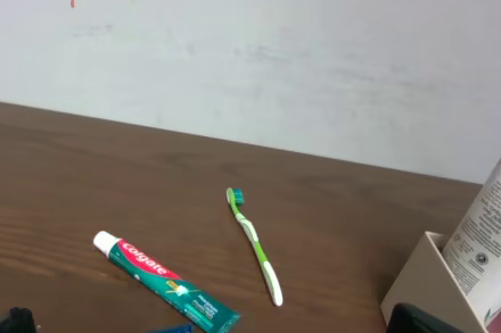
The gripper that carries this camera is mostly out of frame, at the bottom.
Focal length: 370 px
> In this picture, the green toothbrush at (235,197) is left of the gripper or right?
Should be right.
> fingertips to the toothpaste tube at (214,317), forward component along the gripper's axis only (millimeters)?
The toothpaste tube at (214,317): 149 mm.
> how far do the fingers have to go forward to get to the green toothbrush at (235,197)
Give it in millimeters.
It's 333 mm.
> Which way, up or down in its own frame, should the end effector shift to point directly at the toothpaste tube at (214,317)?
It's down in the gripper's frame.
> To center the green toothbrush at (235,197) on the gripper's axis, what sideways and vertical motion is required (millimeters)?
You'd move 38 mm right and 130 mm down.
